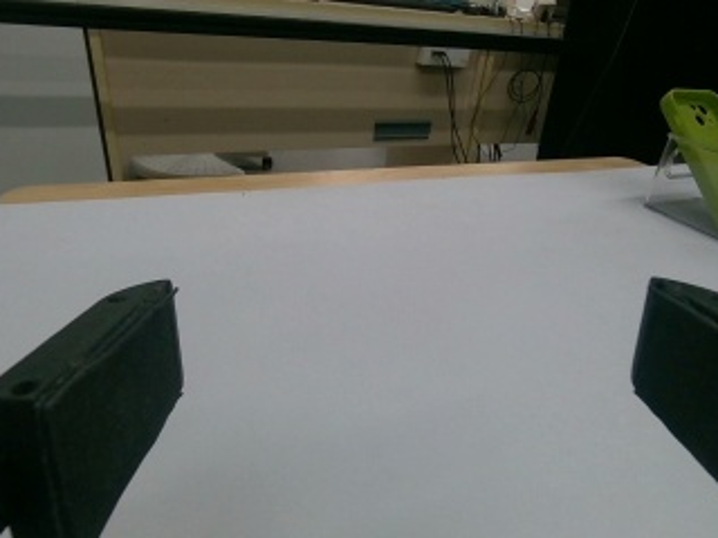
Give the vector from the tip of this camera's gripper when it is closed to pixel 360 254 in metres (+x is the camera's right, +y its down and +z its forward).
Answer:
(-0.007, -0.018, 0.235)

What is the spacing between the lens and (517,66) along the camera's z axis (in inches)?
65.97

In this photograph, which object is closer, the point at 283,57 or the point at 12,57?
the point at 12,57

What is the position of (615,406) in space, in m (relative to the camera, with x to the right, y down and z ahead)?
(0.124, 0.067, 0.236)

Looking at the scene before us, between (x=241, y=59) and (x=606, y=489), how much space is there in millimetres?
1388

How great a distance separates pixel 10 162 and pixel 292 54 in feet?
2.599

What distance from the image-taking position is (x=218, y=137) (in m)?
1.420

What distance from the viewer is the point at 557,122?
4.877ft

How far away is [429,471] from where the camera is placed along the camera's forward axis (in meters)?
0.194

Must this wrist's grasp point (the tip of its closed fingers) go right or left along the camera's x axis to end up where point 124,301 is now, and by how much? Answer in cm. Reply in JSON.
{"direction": "left", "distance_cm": 4.9}

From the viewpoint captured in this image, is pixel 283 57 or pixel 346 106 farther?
pixel 346 106

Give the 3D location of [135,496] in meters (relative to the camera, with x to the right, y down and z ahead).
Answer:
(-0.080, 0.082, 0.173)

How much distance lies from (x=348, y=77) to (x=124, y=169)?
0.708 m

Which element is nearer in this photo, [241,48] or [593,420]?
[593,420]

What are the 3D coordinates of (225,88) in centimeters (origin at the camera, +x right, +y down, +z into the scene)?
(-37.5, -50.7, 135.8)

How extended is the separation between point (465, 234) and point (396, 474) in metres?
0.242

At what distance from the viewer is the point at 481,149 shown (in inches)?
70.99

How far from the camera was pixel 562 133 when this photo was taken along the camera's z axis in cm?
148.4

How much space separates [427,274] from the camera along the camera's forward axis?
332 mm

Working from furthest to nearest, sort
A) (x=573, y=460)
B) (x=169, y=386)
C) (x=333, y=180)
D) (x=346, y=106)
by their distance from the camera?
(x=346, y=106)
(x=333, y=180)
(x=573, y=460)
(x=169, y=386)

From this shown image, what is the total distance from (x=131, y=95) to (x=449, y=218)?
3.842 ft

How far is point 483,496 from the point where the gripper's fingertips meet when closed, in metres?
0.116

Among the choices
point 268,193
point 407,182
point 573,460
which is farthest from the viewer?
point 407,182

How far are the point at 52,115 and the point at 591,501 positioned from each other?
1.411 m

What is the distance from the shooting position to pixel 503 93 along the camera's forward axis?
5.618 ft

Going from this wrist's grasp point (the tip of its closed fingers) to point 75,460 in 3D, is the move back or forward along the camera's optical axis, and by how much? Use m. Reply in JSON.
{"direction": "back", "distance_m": 0.053}

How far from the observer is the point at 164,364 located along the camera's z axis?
85mm
